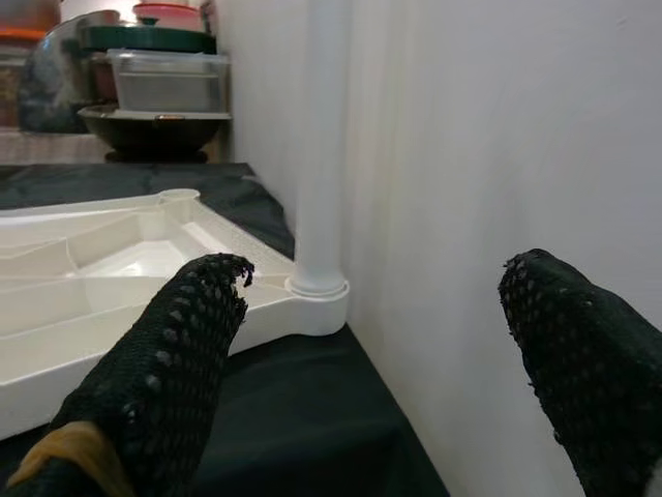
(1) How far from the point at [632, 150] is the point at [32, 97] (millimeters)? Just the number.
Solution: 1437
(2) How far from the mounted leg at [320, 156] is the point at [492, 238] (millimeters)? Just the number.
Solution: 131
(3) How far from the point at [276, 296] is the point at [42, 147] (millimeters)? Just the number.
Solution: 1225
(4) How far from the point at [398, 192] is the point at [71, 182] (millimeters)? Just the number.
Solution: 699
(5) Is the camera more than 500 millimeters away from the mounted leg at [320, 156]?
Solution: No.
